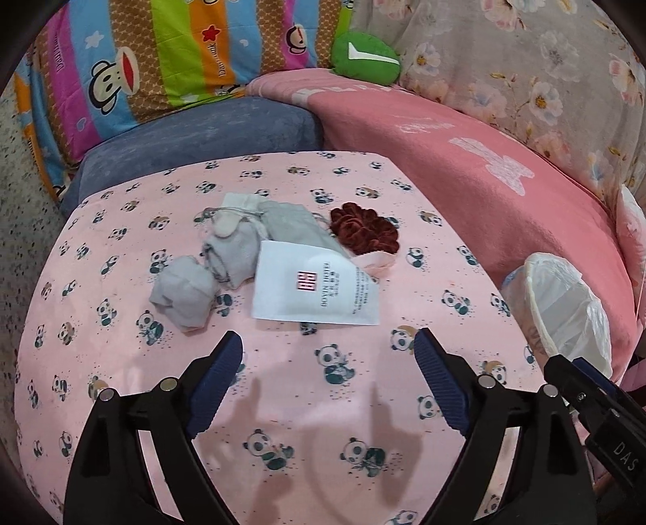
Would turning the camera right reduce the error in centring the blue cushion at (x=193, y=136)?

No

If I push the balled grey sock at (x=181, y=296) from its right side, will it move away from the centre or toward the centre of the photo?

Away from the centre

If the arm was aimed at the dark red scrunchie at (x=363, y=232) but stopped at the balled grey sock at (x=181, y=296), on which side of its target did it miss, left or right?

Left

